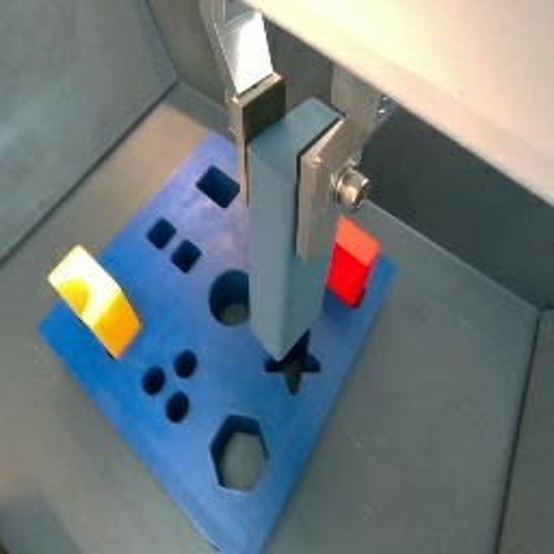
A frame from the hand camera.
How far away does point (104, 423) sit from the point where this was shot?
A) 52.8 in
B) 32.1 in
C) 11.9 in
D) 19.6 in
C)

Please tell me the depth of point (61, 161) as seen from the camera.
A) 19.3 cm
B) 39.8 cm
B)

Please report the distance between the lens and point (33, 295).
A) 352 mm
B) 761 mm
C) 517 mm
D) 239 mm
A)

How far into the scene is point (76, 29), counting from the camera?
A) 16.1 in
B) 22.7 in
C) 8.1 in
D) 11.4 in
A)

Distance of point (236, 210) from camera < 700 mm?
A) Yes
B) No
A)

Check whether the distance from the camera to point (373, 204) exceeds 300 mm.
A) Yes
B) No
A)

